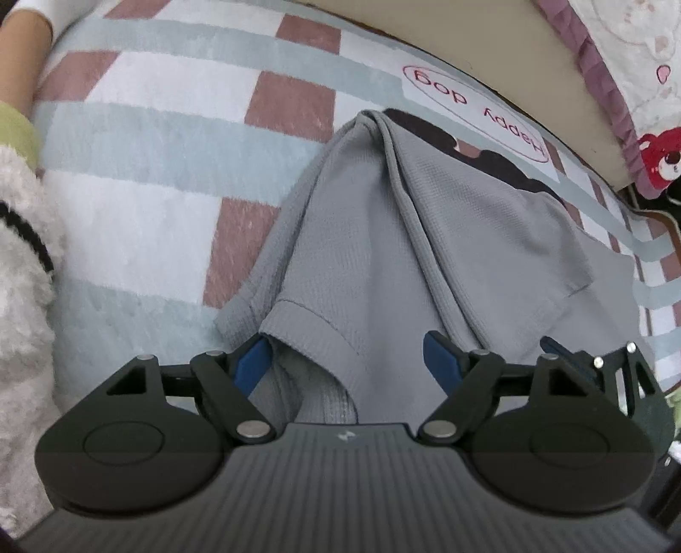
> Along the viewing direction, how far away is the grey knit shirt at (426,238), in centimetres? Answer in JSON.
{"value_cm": 21.6}
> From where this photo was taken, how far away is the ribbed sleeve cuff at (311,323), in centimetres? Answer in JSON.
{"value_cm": 14.5}
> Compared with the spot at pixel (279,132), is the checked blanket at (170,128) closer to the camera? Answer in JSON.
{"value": true}
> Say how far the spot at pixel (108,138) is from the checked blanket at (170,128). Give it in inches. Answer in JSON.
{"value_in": 1.8}
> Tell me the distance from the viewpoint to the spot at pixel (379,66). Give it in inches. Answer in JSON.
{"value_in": 11.4}
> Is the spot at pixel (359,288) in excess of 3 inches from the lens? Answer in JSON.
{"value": true}
